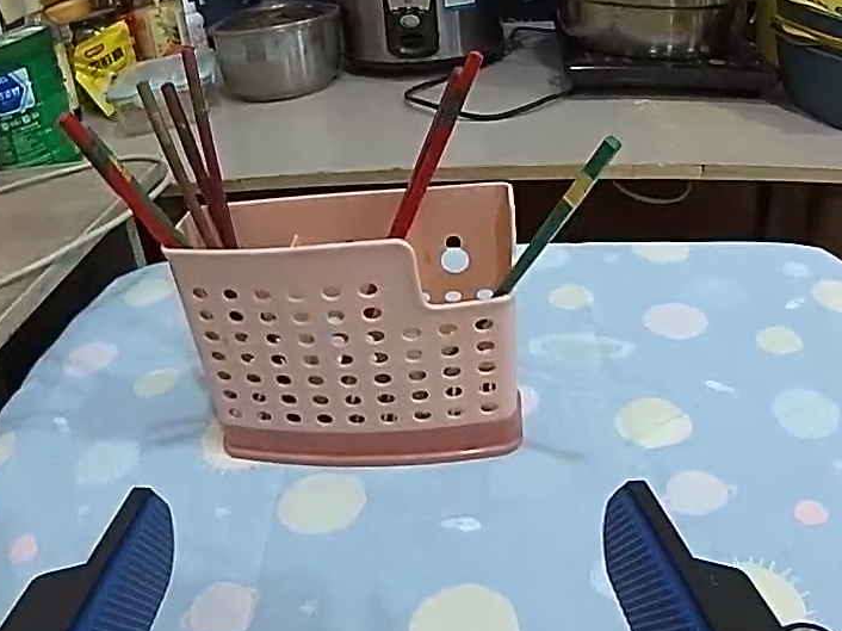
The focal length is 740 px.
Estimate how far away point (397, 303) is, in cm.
37.5
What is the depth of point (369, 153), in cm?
77.3
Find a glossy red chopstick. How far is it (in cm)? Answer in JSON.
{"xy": [88, 143], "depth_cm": 33.2}
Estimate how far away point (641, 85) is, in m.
0.849
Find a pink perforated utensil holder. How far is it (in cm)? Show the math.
Pixel: (347, 342)
Edges: (195, 339), (514, 318)
Span in pixels = √((514 − 195)² + (339 − 318)²) = 320 px
Physical span ≈ 17.7 cm
Distance from the camera = focal length × physical span ÷ span in pixels = 740 × 17.7 ÷ 320 = 40.9 cm
